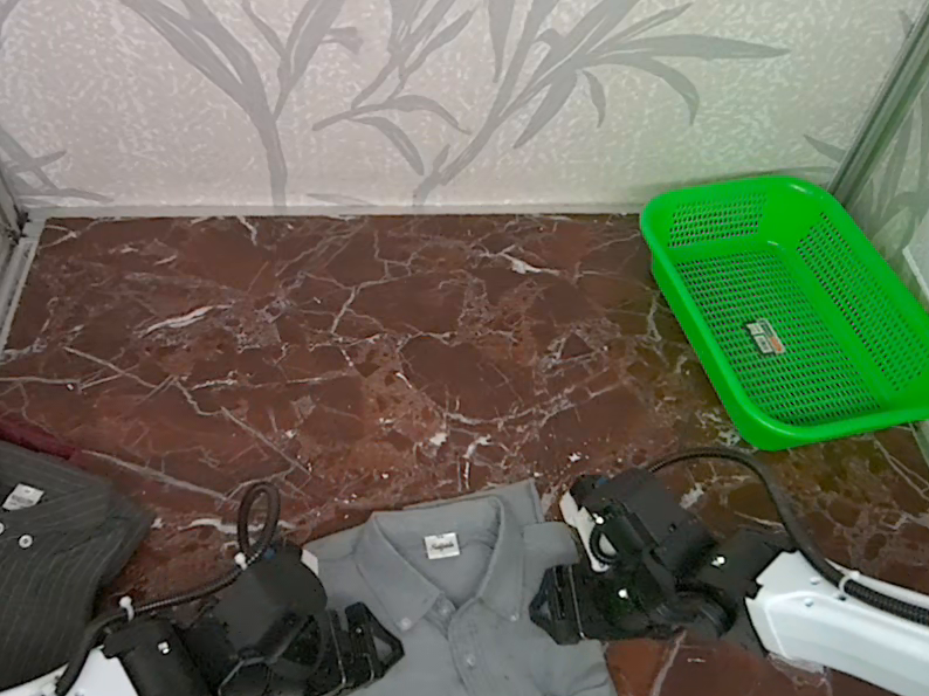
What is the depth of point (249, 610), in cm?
63.8
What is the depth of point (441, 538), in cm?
89.4
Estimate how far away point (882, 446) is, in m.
1.01
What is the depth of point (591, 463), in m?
0.99
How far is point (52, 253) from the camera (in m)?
1.21
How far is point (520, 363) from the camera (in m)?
1.09
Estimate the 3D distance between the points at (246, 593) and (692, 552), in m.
0.35
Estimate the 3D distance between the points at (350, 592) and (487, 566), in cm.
13.9
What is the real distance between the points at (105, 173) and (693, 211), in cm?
82.0
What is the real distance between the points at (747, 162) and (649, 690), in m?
0.75
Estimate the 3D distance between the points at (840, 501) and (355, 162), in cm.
74.4
